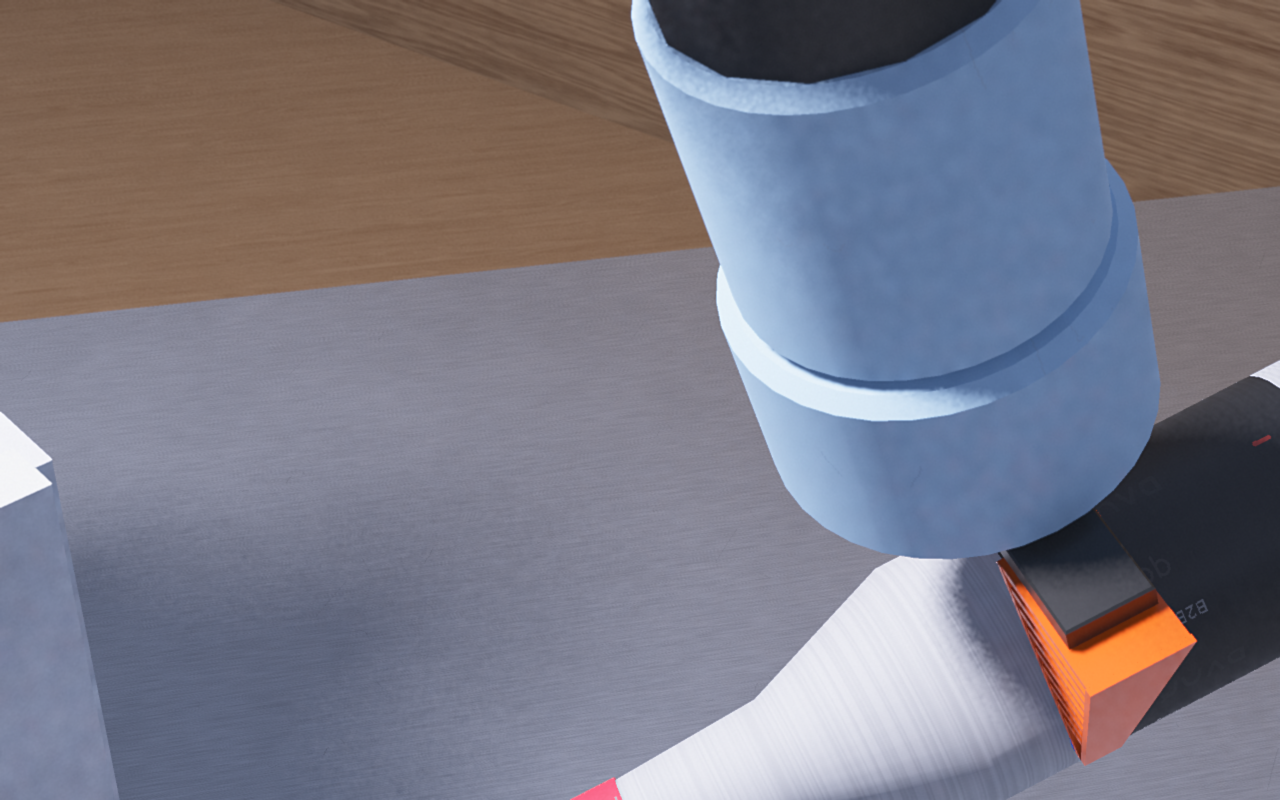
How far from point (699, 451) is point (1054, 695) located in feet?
1.52

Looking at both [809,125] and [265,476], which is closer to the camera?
[809,125]

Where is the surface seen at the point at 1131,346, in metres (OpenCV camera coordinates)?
(0.088, -0.010, 0.355)

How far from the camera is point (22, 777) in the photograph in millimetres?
346

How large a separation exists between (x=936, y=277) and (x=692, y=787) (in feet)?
0.54

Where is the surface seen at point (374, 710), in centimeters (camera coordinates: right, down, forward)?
(-9.9, 11.6, 74.0)

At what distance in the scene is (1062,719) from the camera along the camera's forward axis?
16.70 inches

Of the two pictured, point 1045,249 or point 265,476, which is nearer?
point 1045,249

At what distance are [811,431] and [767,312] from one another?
26 millimetres

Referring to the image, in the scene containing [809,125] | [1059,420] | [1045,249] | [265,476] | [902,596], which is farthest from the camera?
[265,476]

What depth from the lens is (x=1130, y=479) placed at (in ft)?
1.45

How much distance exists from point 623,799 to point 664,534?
381mm

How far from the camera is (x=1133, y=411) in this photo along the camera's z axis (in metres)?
0.36

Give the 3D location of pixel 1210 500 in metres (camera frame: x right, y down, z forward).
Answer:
(0.125, 0.022, 0.435)

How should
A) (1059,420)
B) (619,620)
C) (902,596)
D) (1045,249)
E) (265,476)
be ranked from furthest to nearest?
1. (265,476)
2. (619,620)
3. (902,596)
4. (1059,420)
5. (1045,249)

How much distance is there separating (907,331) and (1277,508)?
144 mm

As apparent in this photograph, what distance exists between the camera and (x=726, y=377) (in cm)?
91.8

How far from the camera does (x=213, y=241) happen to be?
2.68m

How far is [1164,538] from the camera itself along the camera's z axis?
43.3 centimetres

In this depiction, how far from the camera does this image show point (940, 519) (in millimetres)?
362

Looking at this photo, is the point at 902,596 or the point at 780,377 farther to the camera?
the point at 902,596

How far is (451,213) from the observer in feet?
9.04

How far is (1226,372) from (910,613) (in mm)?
538
